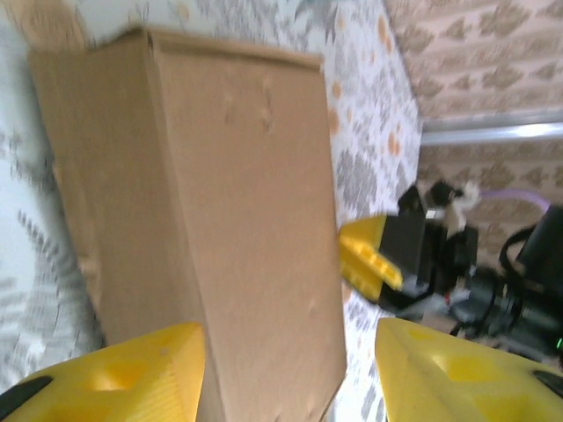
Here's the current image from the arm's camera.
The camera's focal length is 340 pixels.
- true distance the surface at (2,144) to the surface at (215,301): 10.9cm
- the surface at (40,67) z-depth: 13.8cm
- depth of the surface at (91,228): 14.9cm
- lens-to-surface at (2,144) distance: 13.7cm
